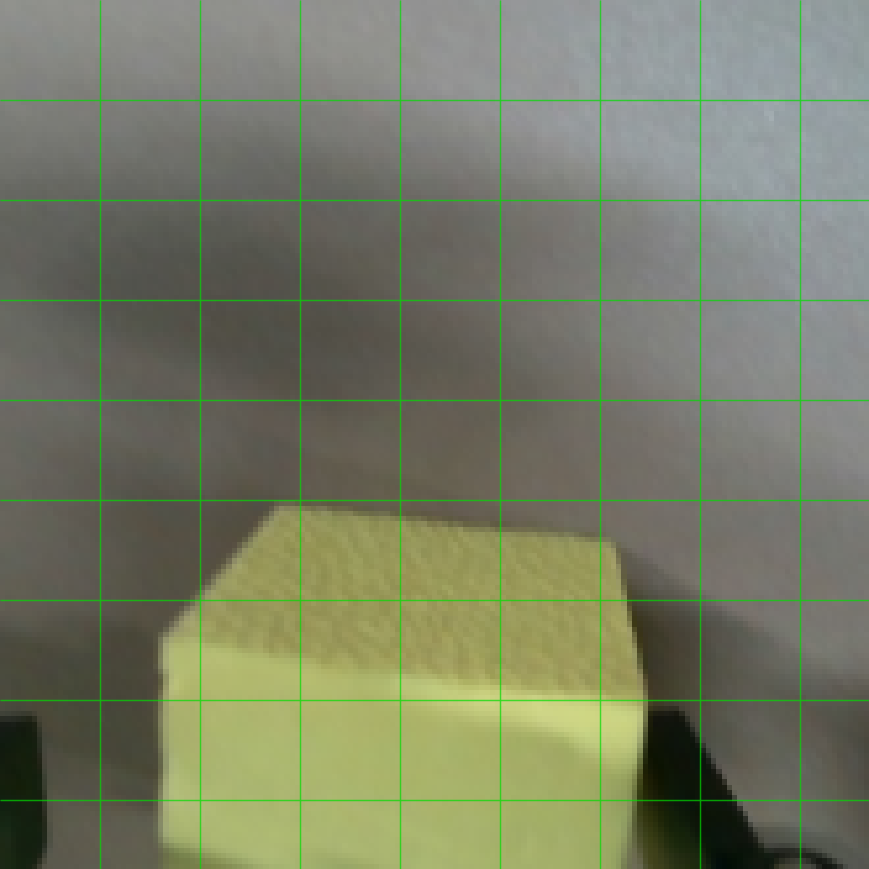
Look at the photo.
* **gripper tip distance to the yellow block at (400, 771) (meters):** 0.056
